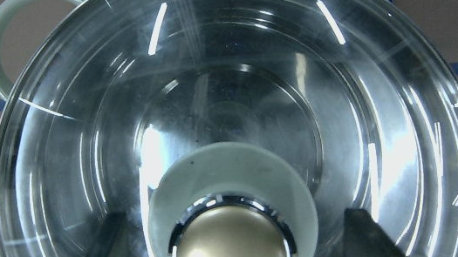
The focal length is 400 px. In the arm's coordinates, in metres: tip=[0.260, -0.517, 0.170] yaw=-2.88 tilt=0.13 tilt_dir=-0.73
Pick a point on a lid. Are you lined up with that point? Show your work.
Lid: pixel (352, 110)
Going straight down, the gripper lands at: (233, 226)
Offset right in the image ≈ 0.074 m
Offset up in the image ≈ 0.037 m
Image right, in the arm's axes = (cos(yaw), sin(yaw)) = (cos(-2.88), sin(-2.88)) = (-0.966, -0.259)
Image up, in the arm's axes = (-sin(yaw), cos(yaw)) = (0.259, -0.966)
Move = offset right × image right + offset up × image up = 0.074 × (-0.966, -0.259) + 0.037 × (0.259, -0.966) = (-0.062, -0.055) m
Goal = tip + move = (0.260, -0.517) + (-0.062, -0.055) = (0.198, -0.572) m
Length of the move = √((-0.062)² + (-0.055)²) = 0.083 m
Lined up (within 0.02 m)? 0.083 ≥ 0.02, so no
